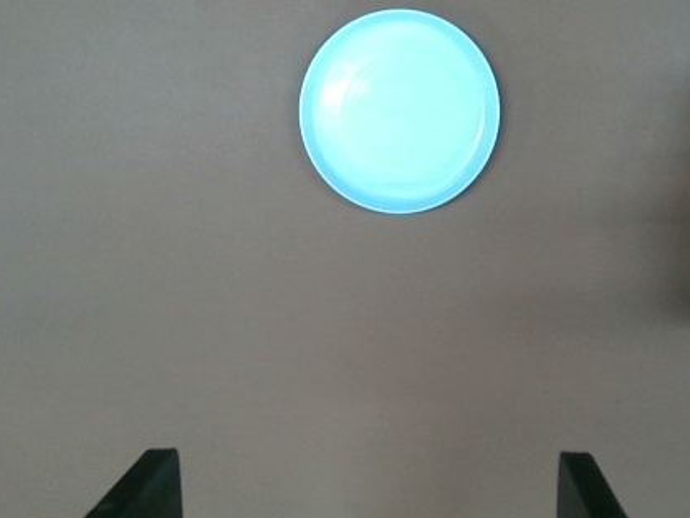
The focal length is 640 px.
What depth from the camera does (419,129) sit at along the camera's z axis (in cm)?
59.7

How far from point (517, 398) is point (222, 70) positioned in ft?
1.426

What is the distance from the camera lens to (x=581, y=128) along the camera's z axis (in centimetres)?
58.2

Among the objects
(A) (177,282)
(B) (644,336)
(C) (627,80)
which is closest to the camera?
(C) (627,80)

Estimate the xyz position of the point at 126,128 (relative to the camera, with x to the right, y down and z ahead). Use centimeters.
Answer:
(-21.1, -12.8, 64.5)

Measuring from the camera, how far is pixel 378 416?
26.33 inches

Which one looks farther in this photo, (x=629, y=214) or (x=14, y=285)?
(x=14, y=285)

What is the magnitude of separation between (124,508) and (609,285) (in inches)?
22.29

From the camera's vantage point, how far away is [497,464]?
0.661 m

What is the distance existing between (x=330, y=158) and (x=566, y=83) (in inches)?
9.14

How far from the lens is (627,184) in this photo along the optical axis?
585 mm

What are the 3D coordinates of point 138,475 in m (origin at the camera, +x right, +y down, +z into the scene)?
(-0.043, 0.046, 0.141)

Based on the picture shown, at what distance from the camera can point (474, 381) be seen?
0.647 meters

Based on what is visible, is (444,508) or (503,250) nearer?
(503,250)

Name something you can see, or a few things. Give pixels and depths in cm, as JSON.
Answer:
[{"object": "light blue plate", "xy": [399, 111], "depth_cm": 59.5}]

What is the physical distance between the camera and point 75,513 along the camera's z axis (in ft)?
2.438

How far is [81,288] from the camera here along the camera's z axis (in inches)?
27.04

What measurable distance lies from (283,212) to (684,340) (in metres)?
0.417
